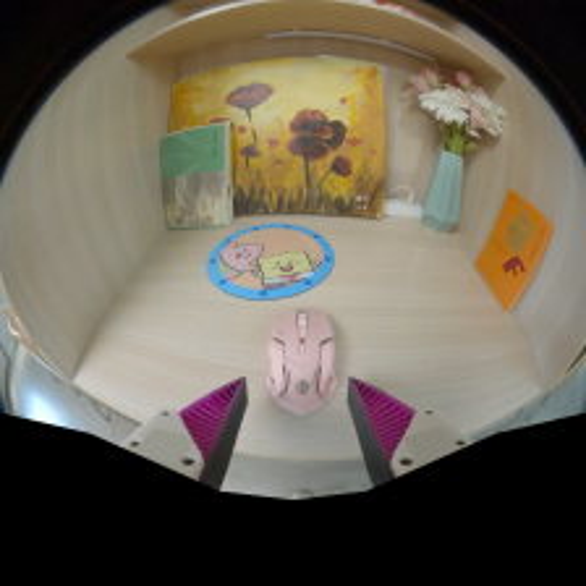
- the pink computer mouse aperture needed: 6.2 cm
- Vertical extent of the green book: 21.9 cm
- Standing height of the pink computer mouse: 4.0 cm
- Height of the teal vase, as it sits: 18.9 cm
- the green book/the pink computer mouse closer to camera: The pink computer mouse
